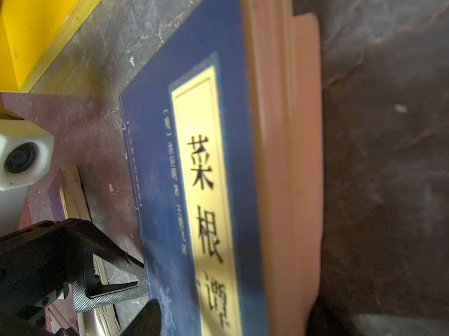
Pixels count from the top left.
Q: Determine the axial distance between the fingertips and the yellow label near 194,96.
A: 14 millimeters
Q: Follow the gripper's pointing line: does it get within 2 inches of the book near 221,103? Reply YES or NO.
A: NO
